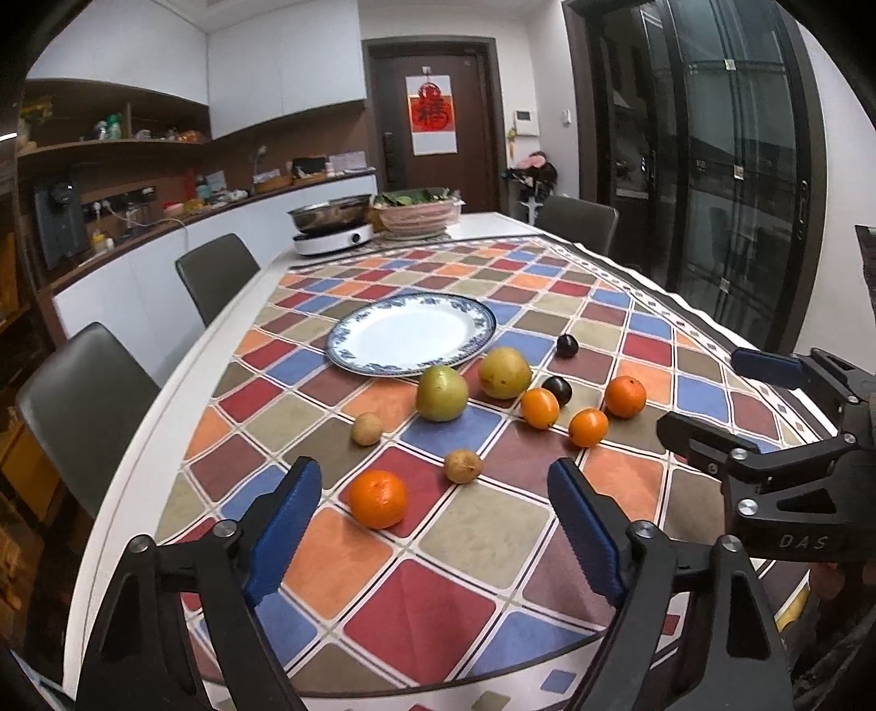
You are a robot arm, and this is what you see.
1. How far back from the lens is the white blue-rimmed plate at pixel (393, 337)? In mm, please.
around 430 mm
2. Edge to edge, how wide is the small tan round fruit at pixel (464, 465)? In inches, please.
around 1.1 in
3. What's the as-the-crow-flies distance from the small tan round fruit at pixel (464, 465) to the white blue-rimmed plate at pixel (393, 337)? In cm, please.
around 24.1 cm
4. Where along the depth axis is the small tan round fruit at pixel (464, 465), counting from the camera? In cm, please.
around 22.8 cm
